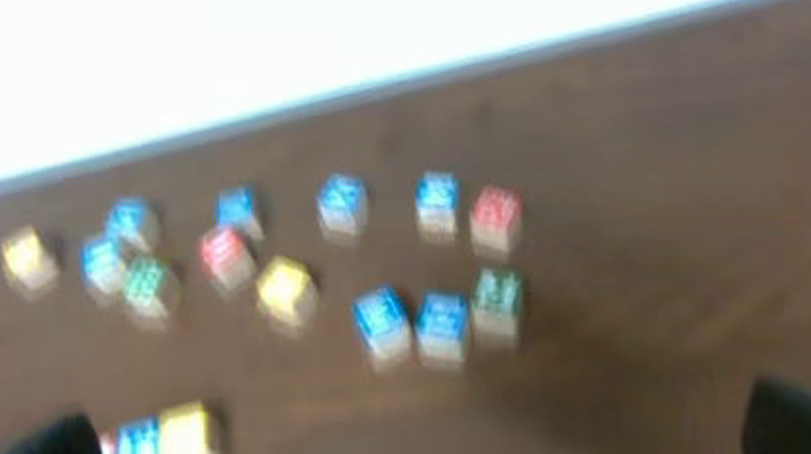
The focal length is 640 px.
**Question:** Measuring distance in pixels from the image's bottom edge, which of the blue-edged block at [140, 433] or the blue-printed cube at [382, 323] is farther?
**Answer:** The blue-printed cube.

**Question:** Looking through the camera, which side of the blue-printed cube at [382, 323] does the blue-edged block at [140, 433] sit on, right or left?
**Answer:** Left.

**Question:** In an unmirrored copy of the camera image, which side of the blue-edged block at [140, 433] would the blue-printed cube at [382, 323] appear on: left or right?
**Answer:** Right.

